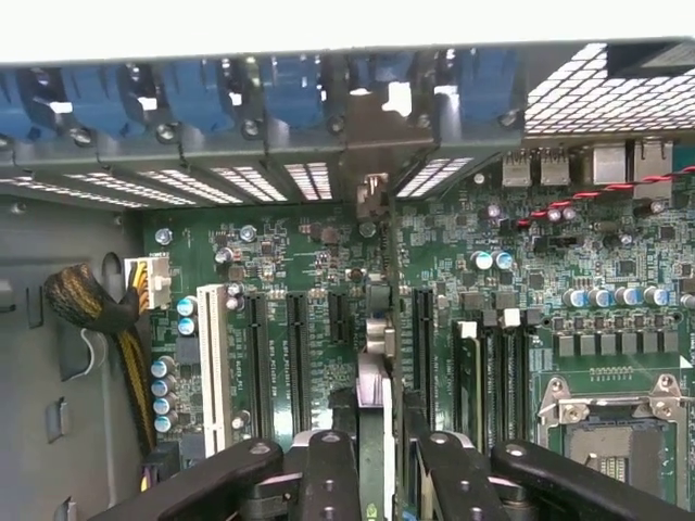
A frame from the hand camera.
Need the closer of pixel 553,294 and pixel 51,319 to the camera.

Pixel 51,319

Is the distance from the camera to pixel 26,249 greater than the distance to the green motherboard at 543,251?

No

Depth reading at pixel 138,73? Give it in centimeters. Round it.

9 centimetres

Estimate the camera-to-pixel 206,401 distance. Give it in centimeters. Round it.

20 centimetres

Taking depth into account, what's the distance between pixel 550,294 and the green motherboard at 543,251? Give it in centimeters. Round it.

2 centimetres

